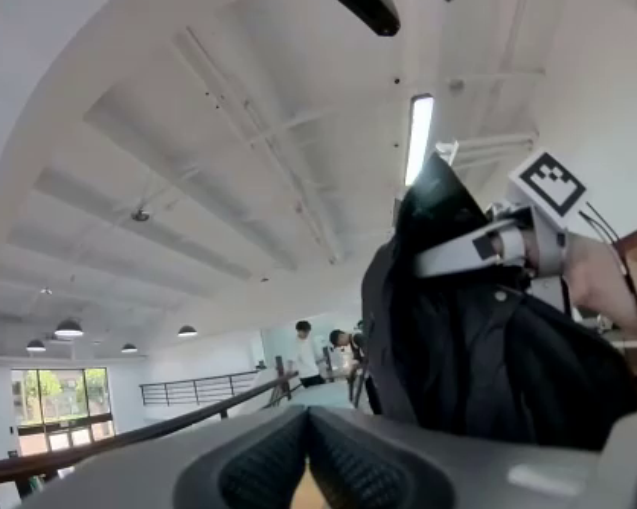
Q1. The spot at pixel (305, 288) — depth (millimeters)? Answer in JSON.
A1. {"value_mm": 6056}

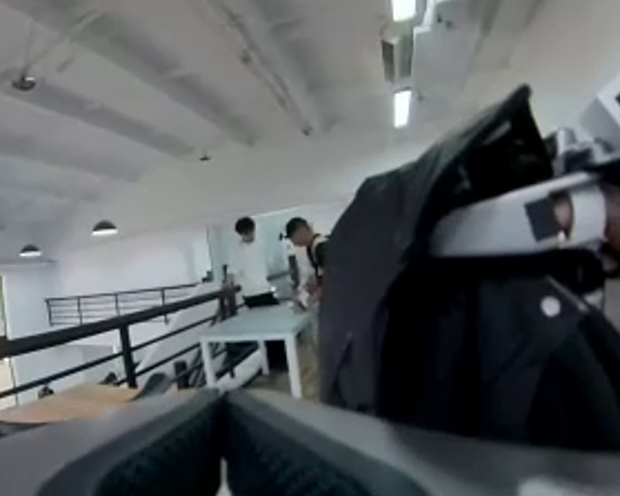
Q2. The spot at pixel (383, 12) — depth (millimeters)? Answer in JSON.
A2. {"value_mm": 3033}

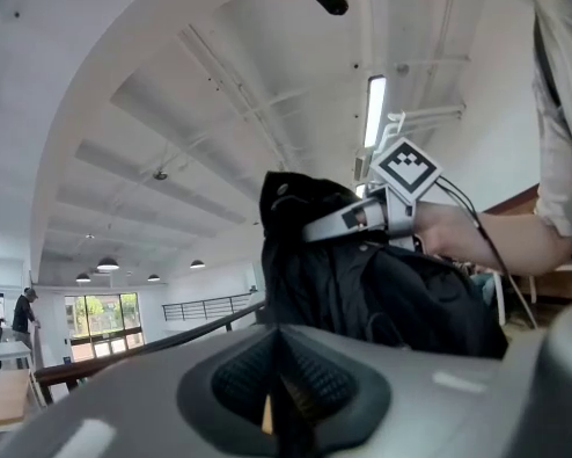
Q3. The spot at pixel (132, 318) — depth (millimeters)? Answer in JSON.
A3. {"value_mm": 5642}

